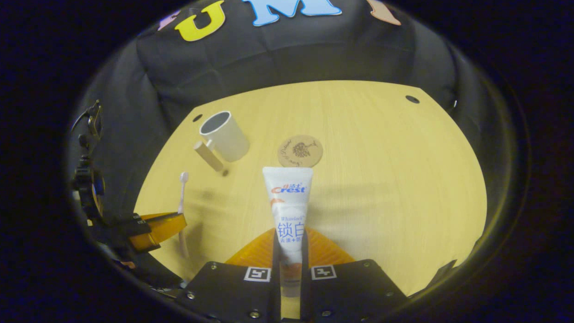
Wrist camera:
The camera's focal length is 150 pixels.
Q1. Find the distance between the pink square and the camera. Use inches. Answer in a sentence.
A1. I can't see the pink square here.

Q2. Work out how far point x=190, y=101 is from the cup at pixel x=226, y=136. Use inches. Tell me briefly.
A2. Approximately 29.9 in.

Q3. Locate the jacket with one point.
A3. I'd need a view that shows the jacket, and this one doesn't.

Q4. Locate a coaster and estimate the distance from the camera (inches).
A4. x=300, y=150, 12.0 in

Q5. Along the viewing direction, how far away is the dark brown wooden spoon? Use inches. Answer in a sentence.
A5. No dark brown wooden spoon in view, so I can't say.

Q6. Distance from point x=355, y=83 to the white toothpaste tube at pixel x=289, y=204? Use inches. Tell me briefly.
A6. Straight line: 22.3 in.

Q7. Looking at this photo, what's the depth of point x=213, y=110? Use inches. Tell me briefly.
A7. Depth: 21.9 in.

